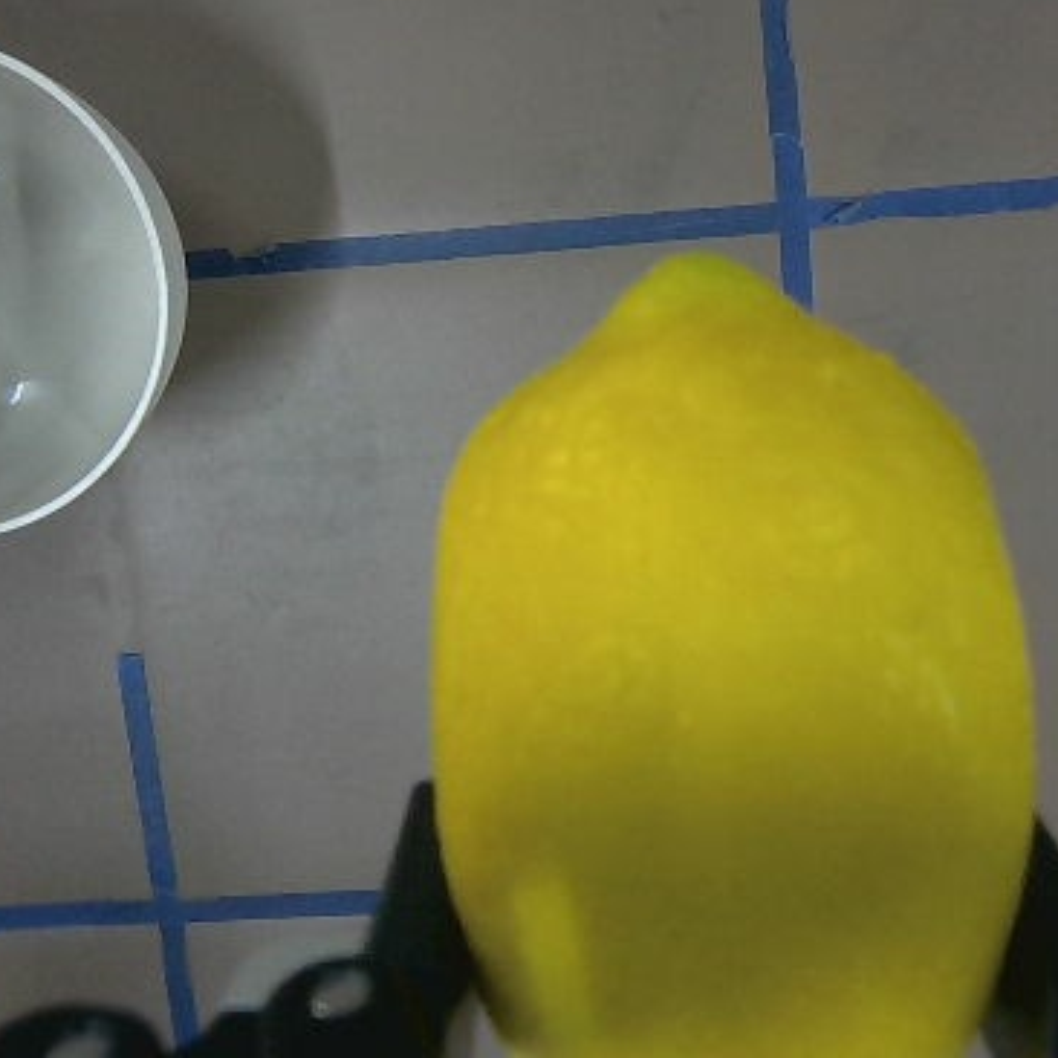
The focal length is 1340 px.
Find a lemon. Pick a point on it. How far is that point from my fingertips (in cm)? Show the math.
Where the fingertips would meet: at (711, 848), depth ≈ 16.0 cm
Lemon: at (732, 680), depth ≈ 11.9 cm
Ahead = object depth - fingertip depth = 11.9 - 16.0 = -4.1 cm
Right of the fingertips ≈ -0.1 cm
Down from the fingertips ≈ -3.0 cm
Distance = sqrt(ahead^2 + right^2 + down^2) = sqrt((-4.1)^2 + (-0.1)^2 + (-3.0)^2) = 5.1 cm
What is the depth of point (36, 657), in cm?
48.9
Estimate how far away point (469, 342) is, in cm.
46.0
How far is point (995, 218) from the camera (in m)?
0.441
